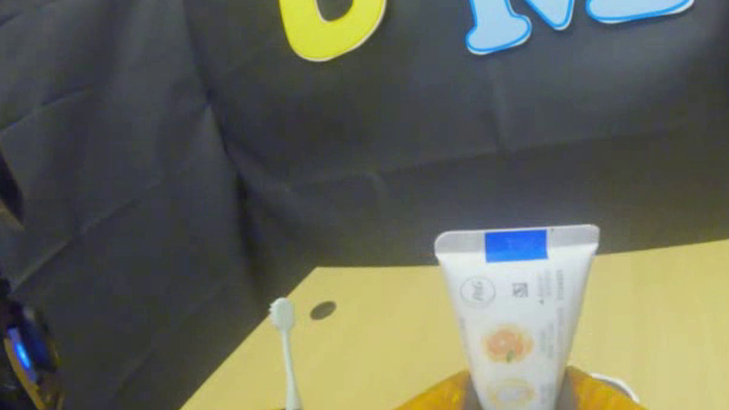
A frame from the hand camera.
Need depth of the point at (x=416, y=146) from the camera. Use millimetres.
Roughly 698 mm from the viewpoint.
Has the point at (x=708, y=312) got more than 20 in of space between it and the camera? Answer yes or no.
No
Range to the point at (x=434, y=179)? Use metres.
That's 0.700 m.
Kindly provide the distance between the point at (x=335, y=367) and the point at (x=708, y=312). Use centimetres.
Just about 48.9 cm.
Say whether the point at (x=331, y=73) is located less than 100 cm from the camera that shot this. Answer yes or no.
Yes
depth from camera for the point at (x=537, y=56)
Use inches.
Depth: 19.2 in.
